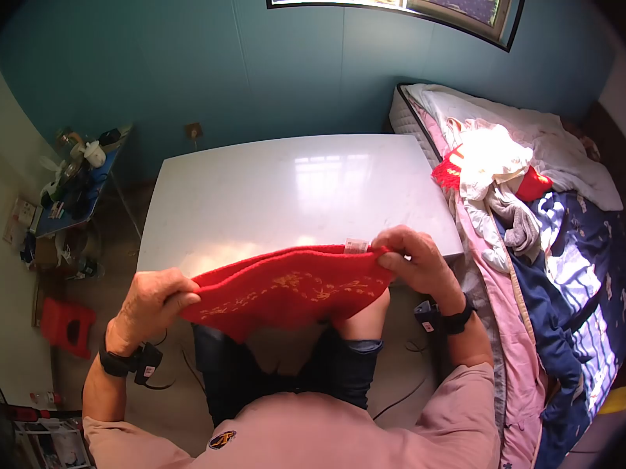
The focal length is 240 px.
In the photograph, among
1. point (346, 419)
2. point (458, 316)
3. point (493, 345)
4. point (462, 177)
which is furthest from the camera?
point (462, 177)

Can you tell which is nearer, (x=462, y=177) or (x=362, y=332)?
(x=362, y=332)

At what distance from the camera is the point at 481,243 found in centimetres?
53.2

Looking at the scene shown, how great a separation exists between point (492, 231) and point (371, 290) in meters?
0.44

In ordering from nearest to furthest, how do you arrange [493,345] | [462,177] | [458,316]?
[458,316]
[493,345]
[462,177]

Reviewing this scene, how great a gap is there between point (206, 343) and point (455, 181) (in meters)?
0.78

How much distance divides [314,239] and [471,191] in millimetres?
462

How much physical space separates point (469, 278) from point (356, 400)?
449 mm

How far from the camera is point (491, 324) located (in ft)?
1.54

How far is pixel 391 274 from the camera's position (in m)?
0.31

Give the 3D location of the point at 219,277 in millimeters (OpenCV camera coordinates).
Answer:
(-116, 53, 277)

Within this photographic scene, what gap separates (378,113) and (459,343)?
106.8 centimetres

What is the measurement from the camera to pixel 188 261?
0.58 meters

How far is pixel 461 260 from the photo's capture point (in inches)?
24.39

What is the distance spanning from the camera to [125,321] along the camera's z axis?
0.681 feet

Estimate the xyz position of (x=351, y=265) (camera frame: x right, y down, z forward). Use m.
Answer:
(0.048, 0.038, 0.291)

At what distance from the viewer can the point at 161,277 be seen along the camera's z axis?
0.23m

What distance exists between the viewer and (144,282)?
0.22 meters

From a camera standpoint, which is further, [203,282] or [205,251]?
[205,251]

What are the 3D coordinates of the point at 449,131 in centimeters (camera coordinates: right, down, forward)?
(46.3, -34.6, 66.2)

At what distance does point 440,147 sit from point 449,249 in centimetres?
33.7

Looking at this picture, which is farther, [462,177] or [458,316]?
[462,177]

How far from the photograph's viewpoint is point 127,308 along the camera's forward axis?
210mm
